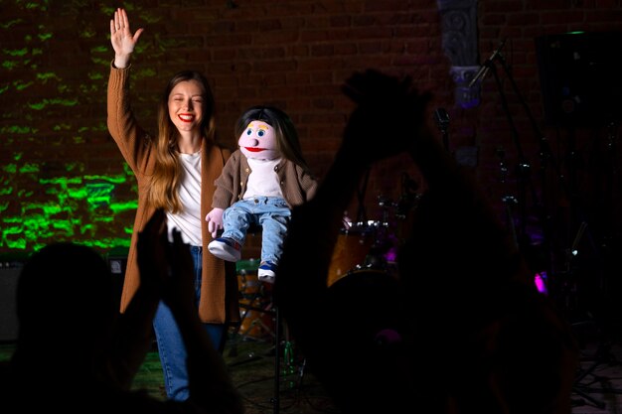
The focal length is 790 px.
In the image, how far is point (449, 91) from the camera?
6.09 meters

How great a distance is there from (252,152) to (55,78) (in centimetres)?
366

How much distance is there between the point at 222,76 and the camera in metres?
6.35

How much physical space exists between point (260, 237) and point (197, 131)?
2.87 metres

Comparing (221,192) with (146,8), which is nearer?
(221,192)

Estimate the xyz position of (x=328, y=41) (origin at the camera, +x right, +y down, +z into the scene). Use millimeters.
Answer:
(137, -1304, 6184)

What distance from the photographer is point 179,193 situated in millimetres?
3244

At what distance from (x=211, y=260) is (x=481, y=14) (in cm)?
372

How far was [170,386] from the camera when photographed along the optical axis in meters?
3.07

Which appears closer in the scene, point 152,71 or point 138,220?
point 138,220

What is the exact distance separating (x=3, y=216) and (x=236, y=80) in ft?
7.53

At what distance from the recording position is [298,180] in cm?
343

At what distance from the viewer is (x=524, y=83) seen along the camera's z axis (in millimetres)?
6043

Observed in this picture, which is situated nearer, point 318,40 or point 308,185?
point 308,185

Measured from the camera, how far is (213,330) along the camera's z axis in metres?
3.21

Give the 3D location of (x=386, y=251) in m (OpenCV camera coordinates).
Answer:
(0.47, 0.28, 4.95)

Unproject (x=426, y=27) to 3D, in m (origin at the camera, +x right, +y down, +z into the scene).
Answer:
(0.89, -1.39, 6.06)

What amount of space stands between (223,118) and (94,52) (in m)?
1.20

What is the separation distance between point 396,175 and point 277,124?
2783 millimetres

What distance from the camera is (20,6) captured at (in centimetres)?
652

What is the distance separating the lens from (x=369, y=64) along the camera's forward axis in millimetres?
6152
